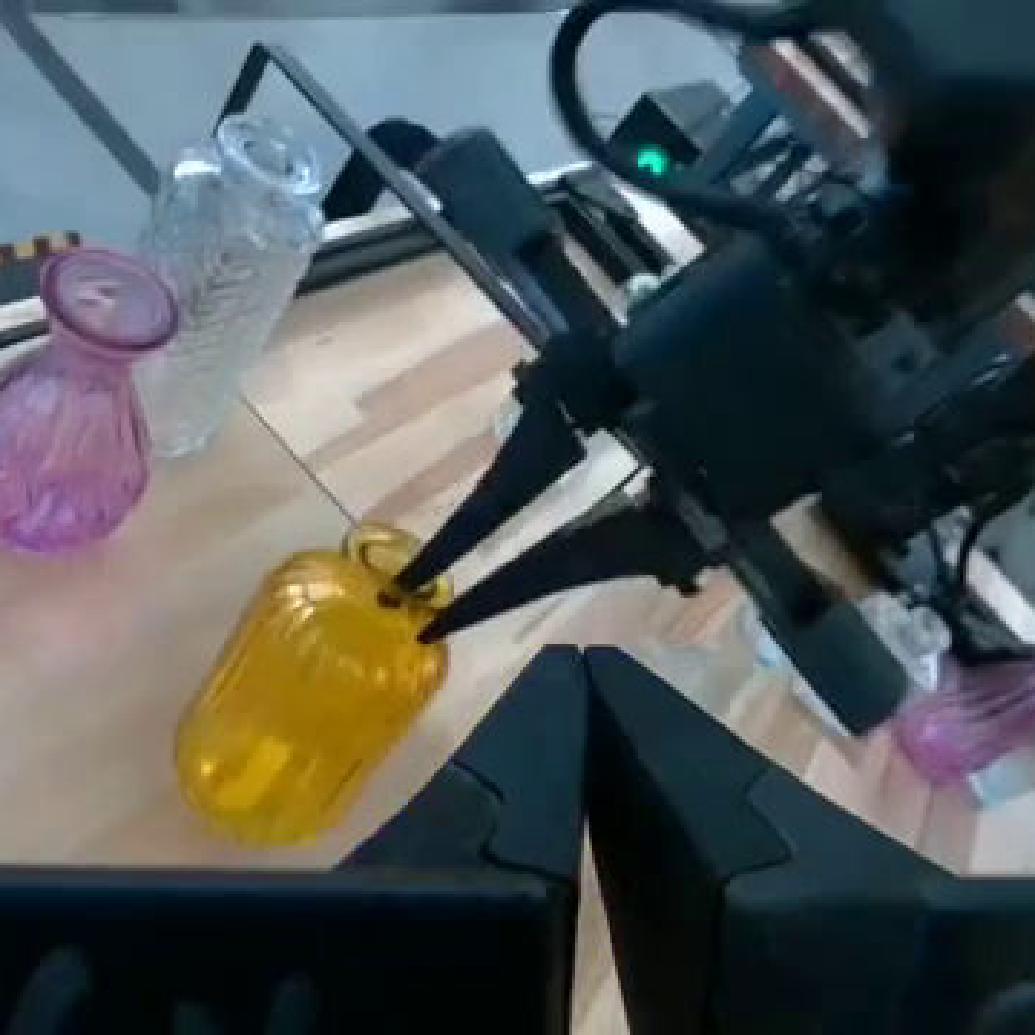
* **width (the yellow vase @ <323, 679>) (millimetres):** 55
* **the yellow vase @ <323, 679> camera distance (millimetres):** 251
